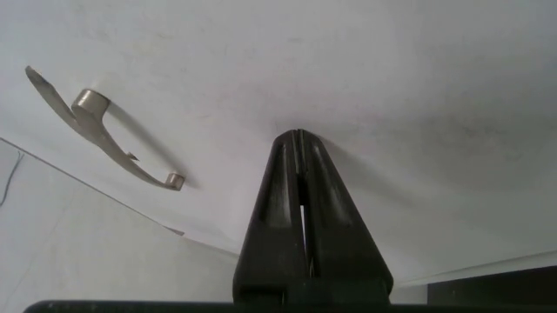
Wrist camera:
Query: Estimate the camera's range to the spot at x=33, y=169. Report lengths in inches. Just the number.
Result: 41
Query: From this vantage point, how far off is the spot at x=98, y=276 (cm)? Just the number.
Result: 83
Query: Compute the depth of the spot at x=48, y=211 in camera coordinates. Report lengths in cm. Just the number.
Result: 95
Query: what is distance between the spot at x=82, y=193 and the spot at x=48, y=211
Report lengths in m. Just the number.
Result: 0.12
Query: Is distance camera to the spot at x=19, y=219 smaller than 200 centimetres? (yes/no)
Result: Yes
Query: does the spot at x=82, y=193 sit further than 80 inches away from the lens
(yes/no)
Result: No
